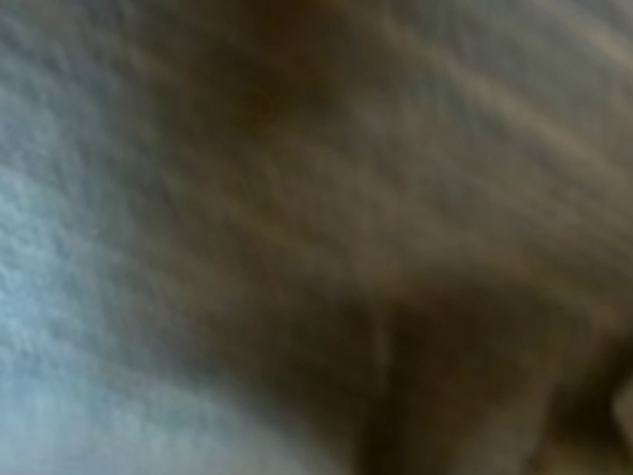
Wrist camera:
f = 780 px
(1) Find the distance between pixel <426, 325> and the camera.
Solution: Roughly 8.6 cm.
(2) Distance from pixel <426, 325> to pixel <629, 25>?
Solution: Close to 3.7 cm.
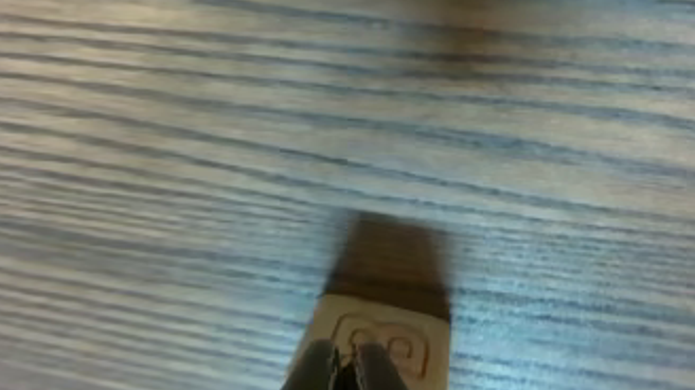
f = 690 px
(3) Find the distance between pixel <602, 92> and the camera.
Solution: Roughly 13.0 cm.
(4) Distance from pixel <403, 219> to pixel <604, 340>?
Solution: Close to 4.9 cm.
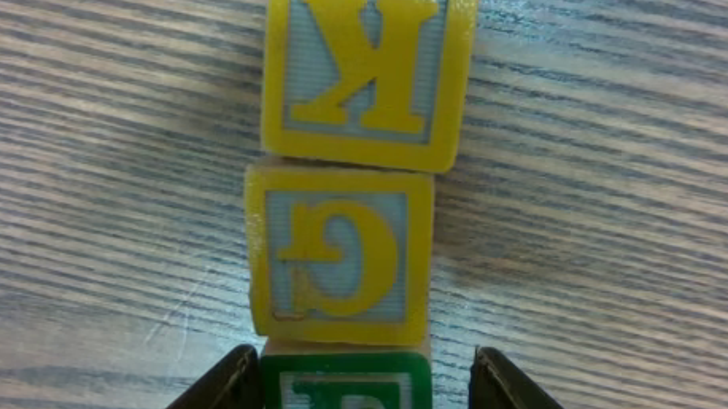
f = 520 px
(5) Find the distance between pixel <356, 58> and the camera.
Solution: Roughly 7.4 cm.
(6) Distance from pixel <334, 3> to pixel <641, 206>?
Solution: Close to 7.7 cm.
